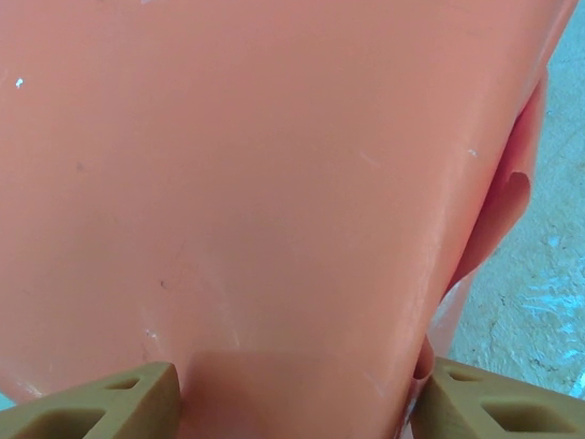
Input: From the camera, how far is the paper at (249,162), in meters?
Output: Approximately 0.091 m.
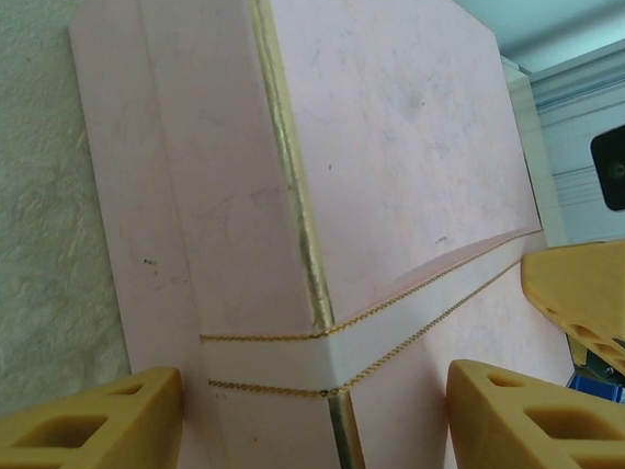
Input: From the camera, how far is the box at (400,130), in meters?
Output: Approximately 0.099 m.
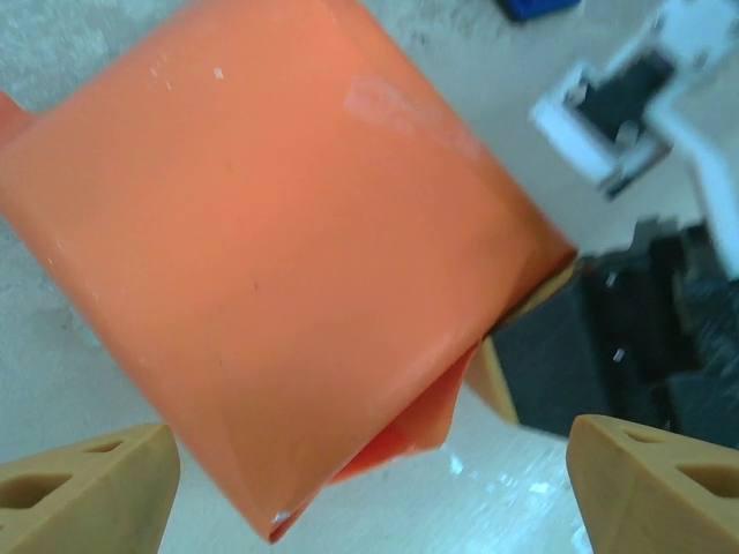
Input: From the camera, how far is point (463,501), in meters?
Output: Approximately 0.211 m.
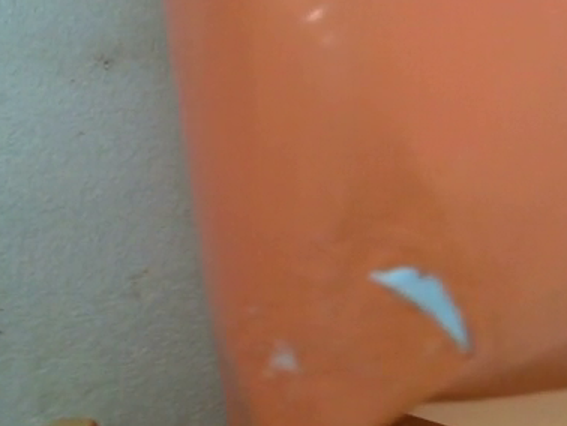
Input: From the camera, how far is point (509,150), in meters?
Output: Approximately 0.125 m.
